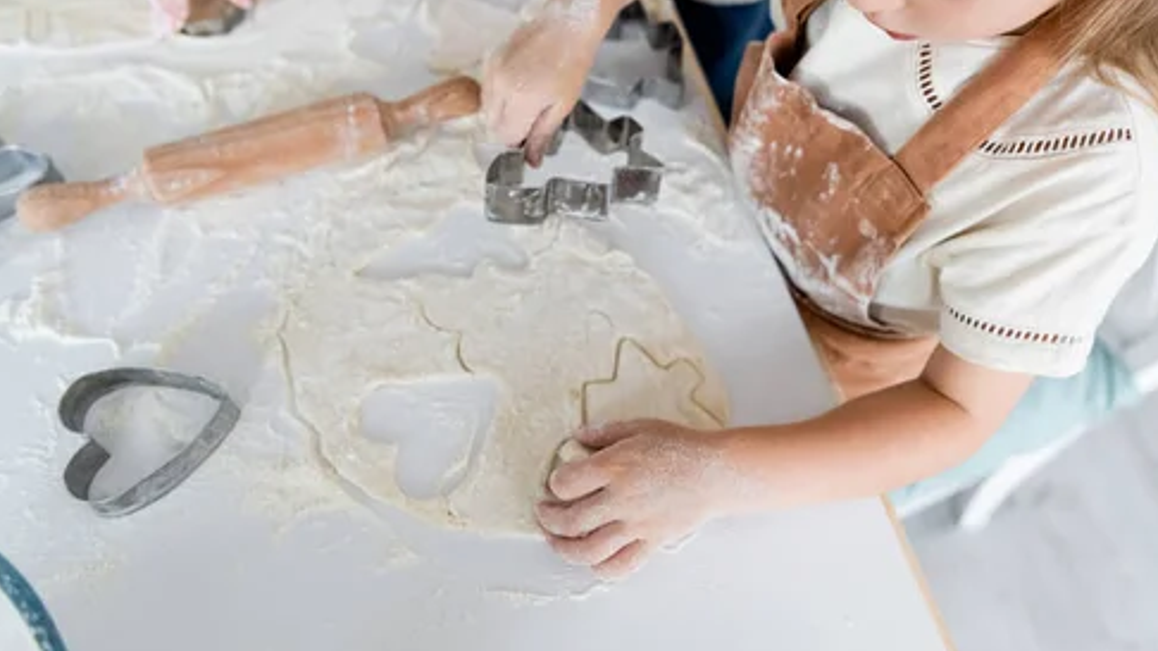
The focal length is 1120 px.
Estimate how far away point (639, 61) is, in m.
0.729
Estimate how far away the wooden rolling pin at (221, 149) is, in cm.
63.2
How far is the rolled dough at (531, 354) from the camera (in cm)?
60.5
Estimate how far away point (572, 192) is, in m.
0.656
